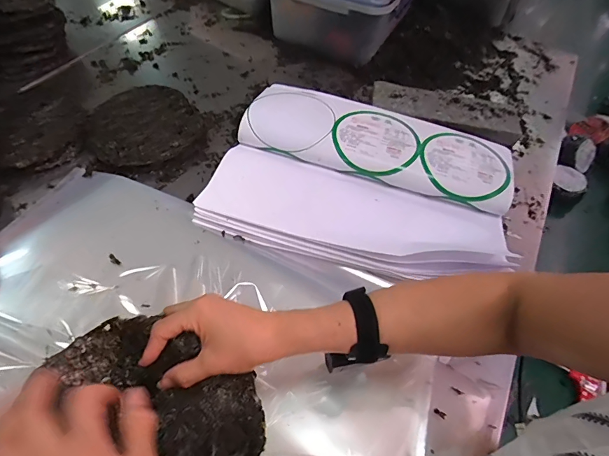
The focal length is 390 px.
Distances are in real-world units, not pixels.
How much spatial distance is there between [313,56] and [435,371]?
30.79 inches

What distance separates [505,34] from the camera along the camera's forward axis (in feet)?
3.67

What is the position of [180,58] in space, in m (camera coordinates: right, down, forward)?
(-0.284, -0.389, 0.892)

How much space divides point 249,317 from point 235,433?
98mm

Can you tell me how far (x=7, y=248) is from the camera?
21.96 inches

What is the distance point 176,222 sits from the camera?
0.59 m

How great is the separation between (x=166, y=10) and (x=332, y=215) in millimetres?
771

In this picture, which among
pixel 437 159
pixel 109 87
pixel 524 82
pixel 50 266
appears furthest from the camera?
pixel 524 82

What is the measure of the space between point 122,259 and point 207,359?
0.895 feet

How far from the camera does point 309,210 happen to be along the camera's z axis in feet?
2.15

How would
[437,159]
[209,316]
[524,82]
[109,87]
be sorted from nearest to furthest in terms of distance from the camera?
[209,316] → [437,159] → [109,87] → [524,82]

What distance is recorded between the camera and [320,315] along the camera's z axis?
0.36m

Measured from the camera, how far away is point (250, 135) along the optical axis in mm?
701

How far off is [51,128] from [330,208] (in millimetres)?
504

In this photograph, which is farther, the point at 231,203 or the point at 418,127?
the point at 418,127

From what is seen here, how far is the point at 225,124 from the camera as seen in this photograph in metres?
0.77

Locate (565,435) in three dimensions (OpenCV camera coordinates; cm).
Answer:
(16.9, 13.5, 25.3)

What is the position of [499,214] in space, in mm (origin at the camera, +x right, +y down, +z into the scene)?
(338, -24, 675)

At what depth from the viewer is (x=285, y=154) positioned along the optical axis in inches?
27.39

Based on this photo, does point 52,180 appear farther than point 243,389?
Yes

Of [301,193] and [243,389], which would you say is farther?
[301,193]

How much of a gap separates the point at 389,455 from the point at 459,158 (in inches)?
19.34

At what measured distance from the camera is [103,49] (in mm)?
891
